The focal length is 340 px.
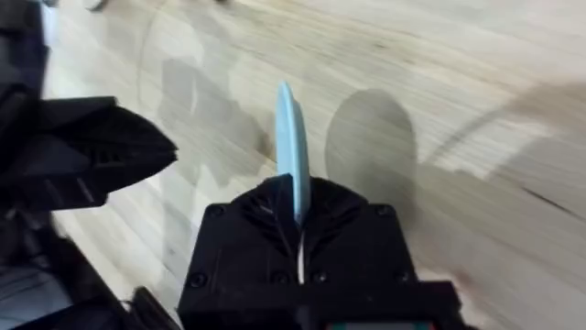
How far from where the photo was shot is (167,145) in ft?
0.872

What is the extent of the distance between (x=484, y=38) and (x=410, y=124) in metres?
0.082

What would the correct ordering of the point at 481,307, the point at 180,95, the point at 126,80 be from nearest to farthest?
the point at 481,307
the point at 180,95
the point at 126,80

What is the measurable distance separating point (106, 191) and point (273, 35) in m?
0.221

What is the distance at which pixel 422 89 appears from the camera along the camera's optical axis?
0.274 meters

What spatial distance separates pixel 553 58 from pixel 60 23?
29.42 inches

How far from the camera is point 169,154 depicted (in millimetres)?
264

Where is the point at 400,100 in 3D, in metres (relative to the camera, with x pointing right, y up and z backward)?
(0.088, 0.051, -0.284)

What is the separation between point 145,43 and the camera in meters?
0.479

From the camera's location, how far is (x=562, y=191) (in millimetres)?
228

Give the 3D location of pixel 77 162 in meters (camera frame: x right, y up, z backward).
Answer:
(-0.145, -0.002, -0.221)

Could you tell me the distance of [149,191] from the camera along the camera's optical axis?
48.9cm

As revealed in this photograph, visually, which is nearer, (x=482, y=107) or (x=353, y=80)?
(x=482, y=107)

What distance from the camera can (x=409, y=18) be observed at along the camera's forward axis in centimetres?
27.5

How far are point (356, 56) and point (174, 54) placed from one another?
262 millimetres

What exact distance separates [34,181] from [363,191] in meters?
0.250

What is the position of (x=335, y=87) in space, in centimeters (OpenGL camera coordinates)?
(3.6, 6.9, -31.6)

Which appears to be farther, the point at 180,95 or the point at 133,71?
the point at 133,71

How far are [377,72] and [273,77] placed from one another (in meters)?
0.115

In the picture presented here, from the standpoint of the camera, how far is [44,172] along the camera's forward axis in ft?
0.707

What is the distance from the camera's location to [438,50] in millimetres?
265

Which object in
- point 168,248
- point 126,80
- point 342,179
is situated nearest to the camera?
point 342,179

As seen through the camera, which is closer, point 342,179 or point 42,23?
point 342,179
